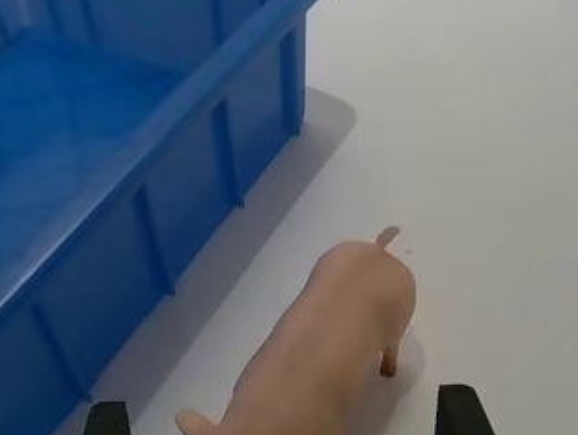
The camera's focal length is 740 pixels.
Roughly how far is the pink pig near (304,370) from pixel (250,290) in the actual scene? My estimate is 8.2 cm.
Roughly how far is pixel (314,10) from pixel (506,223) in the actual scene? My estimate is 16.6 cm.
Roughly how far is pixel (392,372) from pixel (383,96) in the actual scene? My estimate is 14.6 cm.
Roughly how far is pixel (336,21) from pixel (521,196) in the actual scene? My estimate is 14.3 cm.
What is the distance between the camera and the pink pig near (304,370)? That's 18.1 cm.
